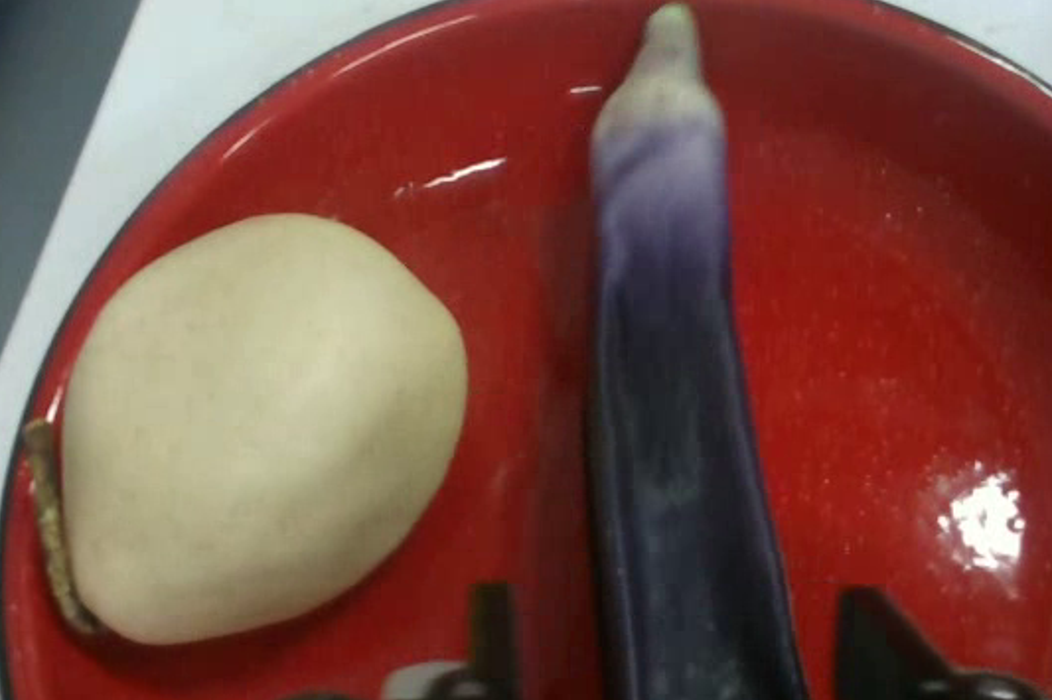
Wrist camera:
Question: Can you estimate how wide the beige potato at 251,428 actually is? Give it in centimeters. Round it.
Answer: 9 cm.

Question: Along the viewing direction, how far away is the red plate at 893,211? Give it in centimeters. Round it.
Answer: 26 cm.

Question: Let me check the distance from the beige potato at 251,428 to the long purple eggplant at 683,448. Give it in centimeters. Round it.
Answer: 8 cm.

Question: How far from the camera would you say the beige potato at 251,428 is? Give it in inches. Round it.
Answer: 8 in.

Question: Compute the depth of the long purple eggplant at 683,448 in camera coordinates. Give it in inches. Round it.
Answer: 9 in.

